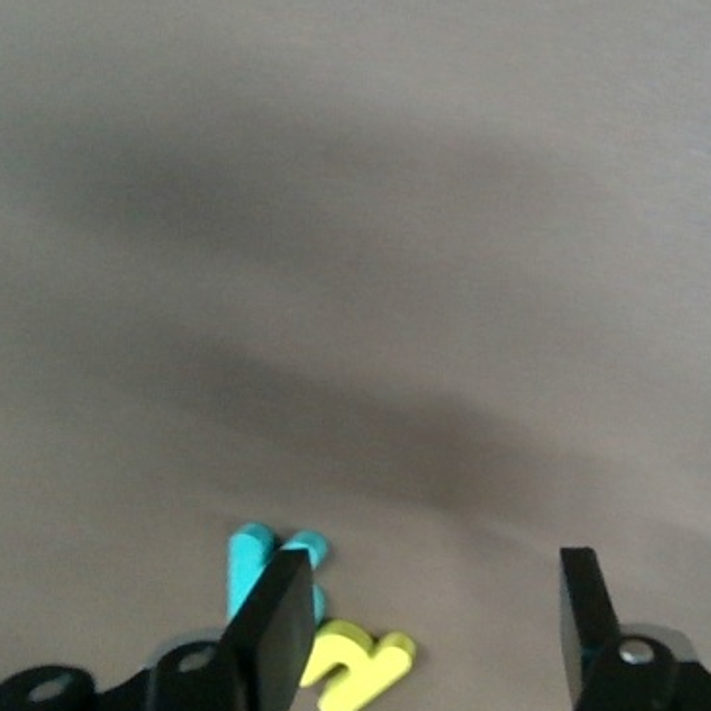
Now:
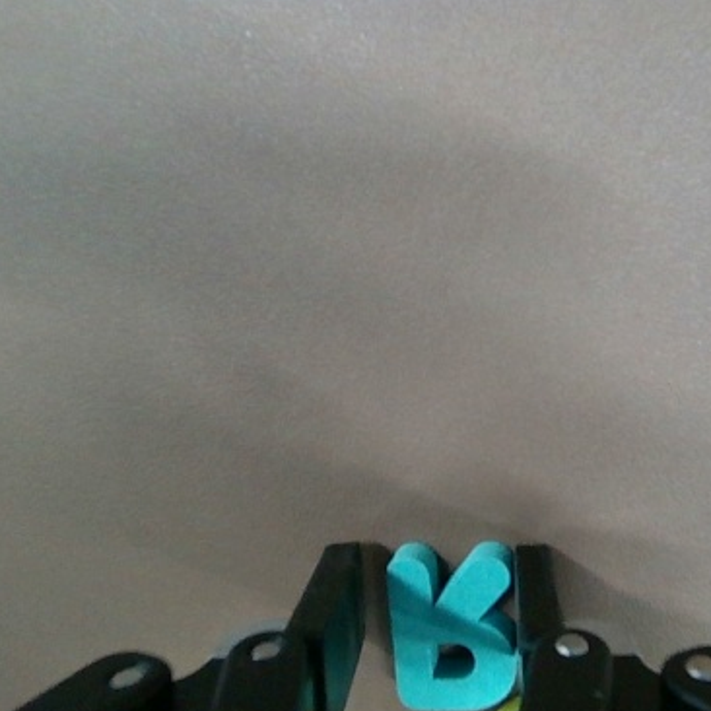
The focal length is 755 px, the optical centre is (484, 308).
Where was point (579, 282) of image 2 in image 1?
[312, 341]
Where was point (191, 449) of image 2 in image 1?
[65, 471]
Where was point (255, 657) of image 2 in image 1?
on the gripper
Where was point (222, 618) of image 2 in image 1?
[100, 590]
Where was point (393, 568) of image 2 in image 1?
moved
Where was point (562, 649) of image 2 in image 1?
on the gripper
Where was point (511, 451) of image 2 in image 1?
[281, 462]
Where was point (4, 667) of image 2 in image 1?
out of view
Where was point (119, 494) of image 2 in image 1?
[20, 505]
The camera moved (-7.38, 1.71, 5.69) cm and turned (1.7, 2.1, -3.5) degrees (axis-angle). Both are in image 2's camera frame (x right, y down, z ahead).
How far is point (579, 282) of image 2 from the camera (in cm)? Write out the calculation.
In image 1: (312, 341)
Lens distortion: small
With the camera's turn undone = (312, 341) rotated by (-1.7, -2.1, 3.5) degrees = (280, 352)
Disparity in x = 280 - 579 = -299 px
Pixels from centre = 280 - 484 = -204 px
Depth = (focal length * move right - pixels from centre * move ahead) / disparity = (755 * (-7.38) - (-204) * 5.69) / (-299) = (-5571.9 - (-1160.76)) / (-299) = -4411.14 / (-299) = 14.8 cm
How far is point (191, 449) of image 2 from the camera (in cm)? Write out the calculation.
In image 1: (65, 471)
Lens distortion: small
With the camera's turn undone = (65, 471) rotated by (-1.7, -2.1, 3.5) degrees = (15, 471)
Disparity in x = 15 - 191 = -176 px
Pixels from centre = 15 - 484 = -469 px
Depth = (focal length * move right - pixels from centre * move ahead) / disparity = (755 * (-7.38) - (-469) * 5.69) / (-176) = (-5571.9 - (-2668.61)) / (-176) = -2903.29 / (-176) = 16.5 cm
